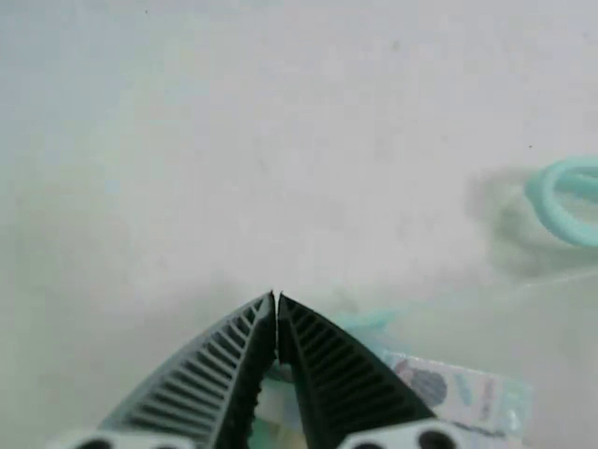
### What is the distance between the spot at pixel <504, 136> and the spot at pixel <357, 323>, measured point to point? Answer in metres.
0.085 m

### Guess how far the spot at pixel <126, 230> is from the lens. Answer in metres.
0.165 m

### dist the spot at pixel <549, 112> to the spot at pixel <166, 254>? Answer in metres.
0.150 m

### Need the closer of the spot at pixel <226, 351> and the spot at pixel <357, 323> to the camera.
The spot at pixel <226, 351>

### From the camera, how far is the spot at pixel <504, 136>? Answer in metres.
0.152 m

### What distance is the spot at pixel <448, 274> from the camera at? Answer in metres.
0.145 m

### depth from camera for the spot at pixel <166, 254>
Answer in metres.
0.160 m

